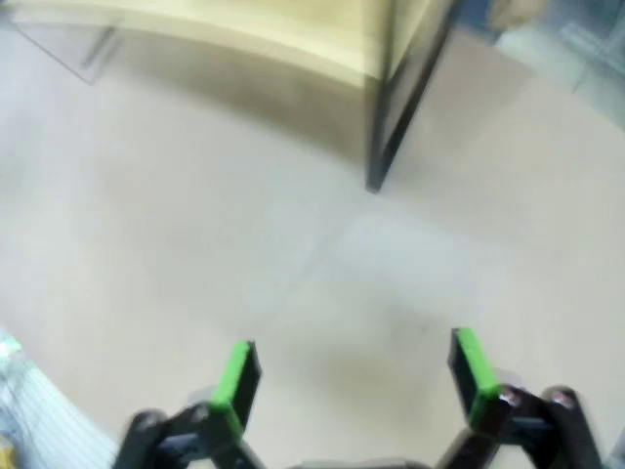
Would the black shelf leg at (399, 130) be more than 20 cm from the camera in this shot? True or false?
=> true
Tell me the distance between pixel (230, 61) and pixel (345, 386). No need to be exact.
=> 36 cm
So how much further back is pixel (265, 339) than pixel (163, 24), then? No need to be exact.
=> 14 cm
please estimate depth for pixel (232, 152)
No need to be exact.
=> 34 cm
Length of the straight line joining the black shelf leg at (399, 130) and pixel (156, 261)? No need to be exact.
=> 28 cm
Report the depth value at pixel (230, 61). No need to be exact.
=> 35 cm
